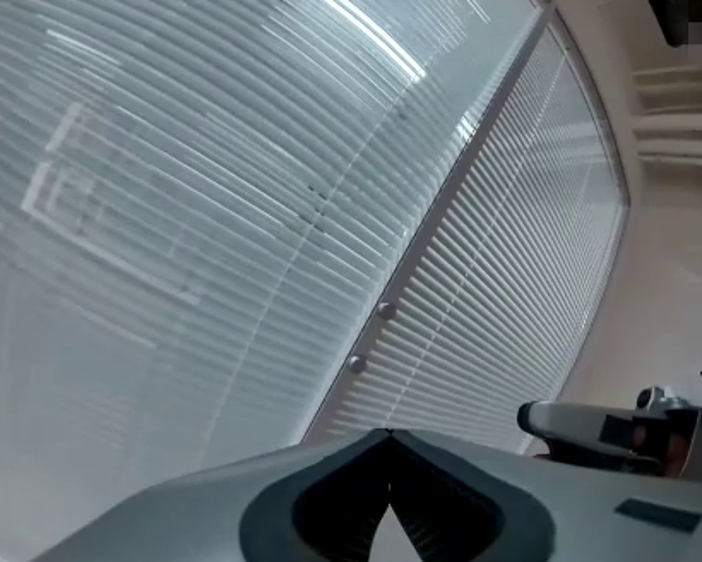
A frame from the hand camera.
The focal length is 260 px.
the spot at pixel x=509, y=244 depth estimate (metres): 0.594
depth of the spot at pixel x=374, y=129 (metres): 0.413
the spot at pixel x=362, y=98 vs the spot at pixel x=620, y=261 farther: spot at pixel x=620, y=261
camera depth of the spot at pixel x=600, y=358 (metres): 0.947
depth to the spot at pixel x=317, y=136 (metres): 0.384
depth to the spot at pixel x=240, y=141 (metres): 0.344
